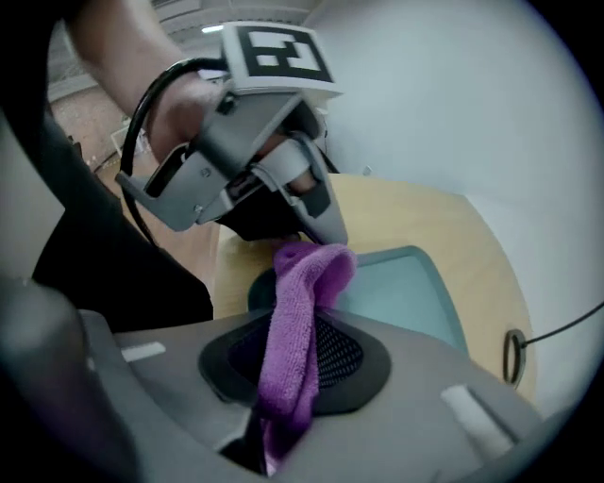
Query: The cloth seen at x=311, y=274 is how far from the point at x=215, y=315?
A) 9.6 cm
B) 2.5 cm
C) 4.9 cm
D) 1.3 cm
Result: A)
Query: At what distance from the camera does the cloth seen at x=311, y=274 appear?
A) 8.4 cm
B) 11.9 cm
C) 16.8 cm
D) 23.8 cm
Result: A)
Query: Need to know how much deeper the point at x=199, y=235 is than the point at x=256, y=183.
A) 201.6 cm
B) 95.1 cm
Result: B)
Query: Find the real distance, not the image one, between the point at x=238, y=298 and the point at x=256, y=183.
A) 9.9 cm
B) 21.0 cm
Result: A)
